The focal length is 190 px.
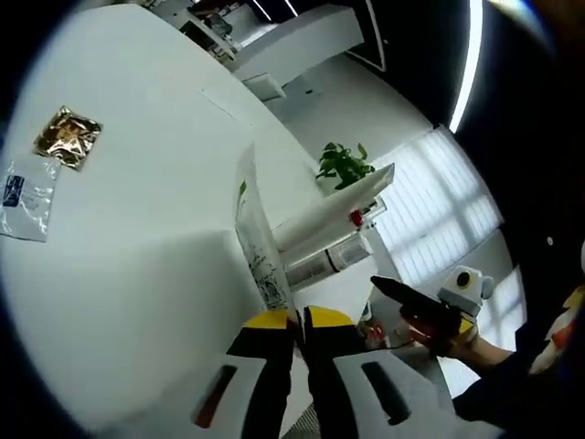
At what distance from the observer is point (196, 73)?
14.20 inches

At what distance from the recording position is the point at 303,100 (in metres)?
2.924

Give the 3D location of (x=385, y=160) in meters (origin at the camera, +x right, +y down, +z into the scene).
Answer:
(1.197, -0.792, 2.345)

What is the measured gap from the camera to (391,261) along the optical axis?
7.107 ft

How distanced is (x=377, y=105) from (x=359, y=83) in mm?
610

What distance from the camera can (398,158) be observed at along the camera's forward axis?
2.268m

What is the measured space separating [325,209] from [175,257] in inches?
5.78

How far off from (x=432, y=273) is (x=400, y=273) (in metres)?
0.446

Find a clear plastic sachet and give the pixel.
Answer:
(24, 193)

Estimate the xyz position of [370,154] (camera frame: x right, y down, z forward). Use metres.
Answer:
(1.016, -0.895, 2.428)

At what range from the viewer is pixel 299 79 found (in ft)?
9.968

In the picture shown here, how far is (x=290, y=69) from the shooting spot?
90.53 inches

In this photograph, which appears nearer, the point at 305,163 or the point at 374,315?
the point at 305,163

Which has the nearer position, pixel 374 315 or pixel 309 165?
pixel 309 165

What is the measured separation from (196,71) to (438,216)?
2.659 m

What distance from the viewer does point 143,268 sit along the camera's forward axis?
103mm

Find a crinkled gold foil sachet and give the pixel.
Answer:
(67,137)

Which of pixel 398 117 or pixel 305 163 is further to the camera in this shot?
pixel 398 117

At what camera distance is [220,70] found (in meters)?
0.593
